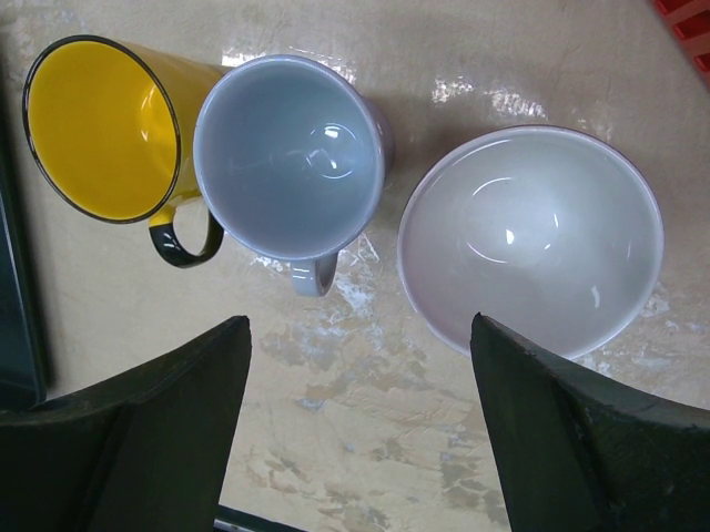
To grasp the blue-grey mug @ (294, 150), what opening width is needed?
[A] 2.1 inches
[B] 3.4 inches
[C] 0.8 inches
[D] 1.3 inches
[B]
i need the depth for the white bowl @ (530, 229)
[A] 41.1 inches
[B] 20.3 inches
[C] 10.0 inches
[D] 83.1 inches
[C]
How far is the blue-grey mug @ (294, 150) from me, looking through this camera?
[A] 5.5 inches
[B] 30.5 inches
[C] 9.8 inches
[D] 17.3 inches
[C]
